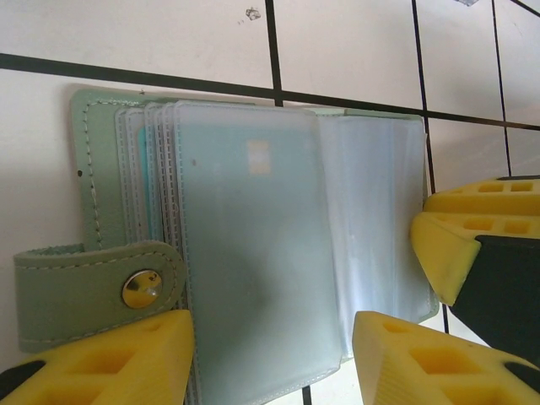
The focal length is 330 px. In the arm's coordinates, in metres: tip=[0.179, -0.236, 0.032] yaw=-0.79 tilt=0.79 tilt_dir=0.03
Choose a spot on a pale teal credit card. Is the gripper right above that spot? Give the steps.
Pale teal credit card: at (245, 253)
Where the gripper would land: (243, 314)
Gap right in the image ≈ 0.000 m
Gap up in the image ≈ 0.020 m
Image right, in the arm's axes = (cos(yaw), sin(yaw)) = (cos(-0.79), sin(-0.79)) = (0.704, -0.710)
Image up, in the arm's axes = (-sin(yaw), cos(yaw)) = (0.710, 0.704)
Move = gap right × image right + gap up × image up = 0.000 × (0.704, -0.710) + 0.020 × (0.710, 0.704) = (0.014, 0.014) m
Target = tip + move = (0.179, -0.236) + (0.014, 0.014) = (0.193, -0.222) m
Length of the move = √(0.014² + 0.014²) = 0.01980 m
Lined up (within 0.02 m)? 0.01980 < 0.02, so yes
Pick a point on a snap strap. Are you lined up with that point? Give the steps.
Snap strap: at (84, 291)
Where the gripper would land: (243, 314)
Gap right in the image ≈ -0.047 m
Gap up in the image ≈ 0.013 m
Image right, in the arm's axes = (cos(yaw), sin(yaw)) = (cos(-0.79), sin(-0.79)) = (0.704, -0.710)
Image up, in the arm's axes = (-sin(yaw), cos(yaw)) = (0.710, 0.704)
Move = gap right × image right + gap up × image up = -0.047 × (0.704, -0.710) + 0.013 × (0.710, 0.704) = (-0.024, 0.043) m
Target = tip + move = (0.179, -0.236) + (-0.024, 0.043) = (0.155, -0.193) m
Length of the move = √((-0.024)² + 0.043²) = 0.049 m
Lined up (within 0.02 m)? 0.049 ≥ 0.02, so no
